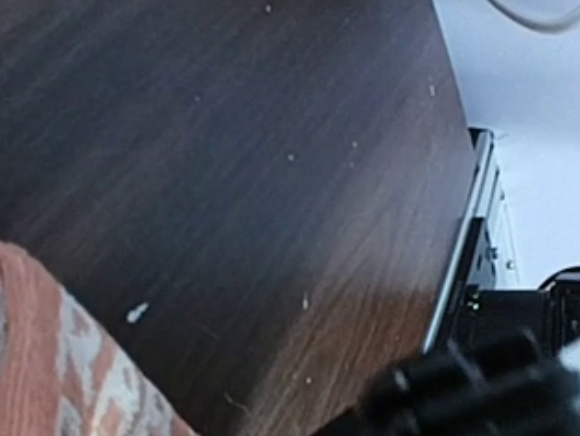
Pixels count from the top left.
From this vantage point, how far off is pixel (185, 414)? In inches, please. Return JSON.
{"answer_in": 7.1}
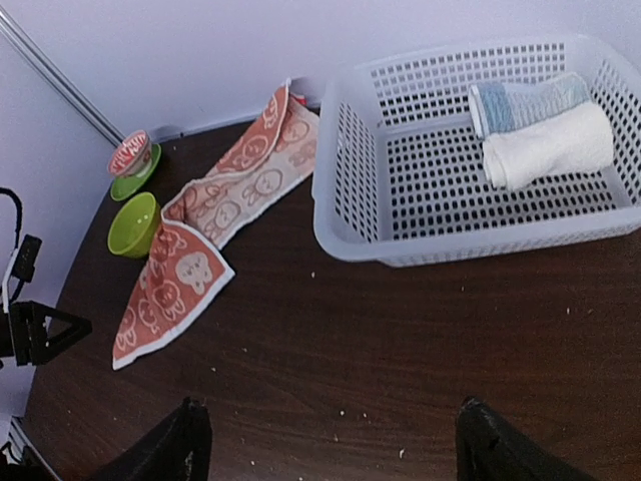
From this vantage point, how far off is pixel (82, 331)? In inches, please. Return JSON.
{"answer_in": 12.2}
